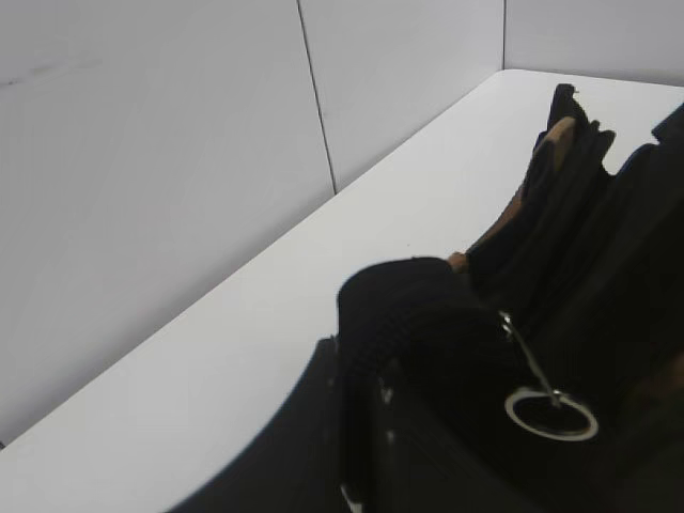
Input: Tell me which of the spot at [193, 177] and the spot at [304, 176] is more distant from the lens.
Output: the spot at [304, 176]
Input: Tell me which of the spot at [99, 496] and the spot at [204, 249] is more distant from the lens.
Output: the spot at [204, 249]
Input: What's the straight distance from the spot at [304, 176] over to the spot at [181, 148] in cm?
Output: 15 cm
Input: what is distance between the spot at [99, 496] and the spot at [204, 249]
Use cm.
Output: 22 cm
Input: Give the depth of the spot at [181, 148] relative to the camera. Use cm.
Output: 43 cm
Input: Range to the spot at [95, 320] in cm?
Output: 42 cm
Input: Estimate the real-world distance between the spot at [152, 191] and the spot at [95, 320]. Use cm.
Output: 11 cm
